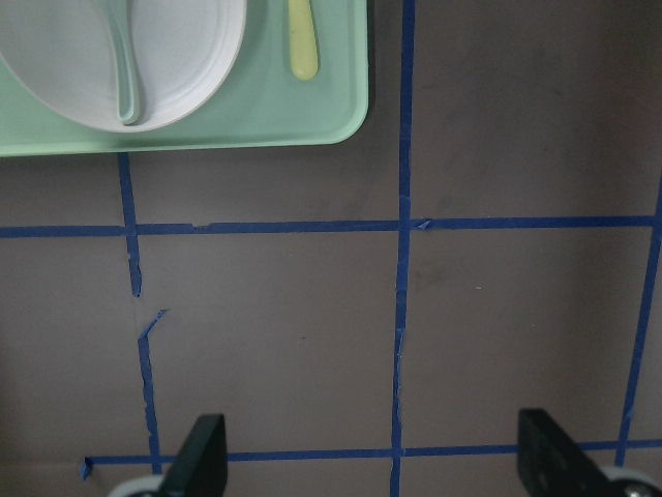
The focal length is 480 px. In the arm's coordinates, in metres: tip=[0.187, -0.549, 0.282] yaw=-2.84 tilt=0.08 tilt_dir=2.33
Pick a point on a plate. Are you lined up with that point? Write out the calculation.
Plate: pixel (56, 47)
Where the gripper would land: (337, 259)
Offset right in the picture ≈ -0.220 m
Offset up in the picture ≈ 0.184 m
Picture right, in the arm's axes = (cos(yaw), sin(yaw)) = (cos(-2.84), sin(-2.84)) = (-0.955, -0.297)
Picture up, in the arm's axes = (-sin(yaw), cos(yaw)) = (0.297, -0.955)
Move = offset right * picture right + offset up * picture up = -0.220 * (-0.955, -0.297) + 0.184 * (0.297, -0.955) = (0.265, -0.110) m
New position = tip + move = (0.187, -0.549) + (0.265, -0.110) = (0.452, -0.659) m
Distance to move = sqrt(0.265^2 + (-0.110)^2) = 0.287 m
Lined up (within 0.02 m)? 0.287 >= 0.02, so no
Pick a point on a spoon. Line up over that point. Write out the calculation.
Spoon: pixel (129, 104)
Where the gripper would land: (337, 259)
Offset right in the picture ≈ -0.169 m
Offset up in the picture ≈ 0.140 m
Picture right, in the arm's axes = (cos(yaw), sin(yaw)) = (cos(-2.84), sin(-2.84)) = (-0.955, -0.297)
Picture up, in the arm's axes = (-sin(yaw), cos(yaw)) = (0.297, -0.955)
Move = offset right * picture right + offset up * picture up = -0.169 * (-0.955, -0.297) + 0.140 * (0.297, -0.955) = (0.203, -0.084) m
New position = tip + move = (0.187, -0.549) + (0.203, -0.084) = (0.390, -0.633) m
Distance to move = sqrt(0.203^2 + (-0.084)^2) = 0.220 m
Lined up already (within 0.02 m)? 0.220 >= 0.02, so no
